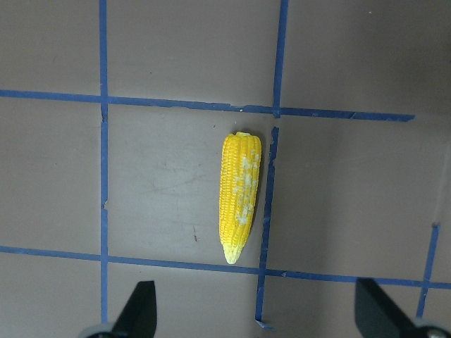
[request] Is the gripper going to be short of the corn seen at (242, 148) even after moving 600 mm in the direction it points?
[reply] nope
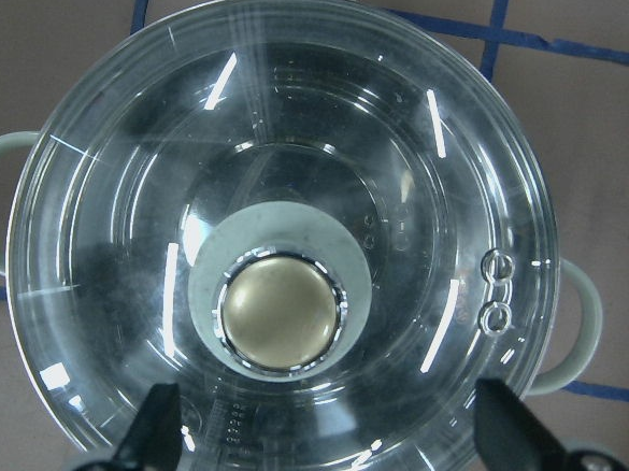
[request] Is the gripper going to be short of the lid seen at (281, 212) even after moving 68 mm in the direction it points?
[reply] nope
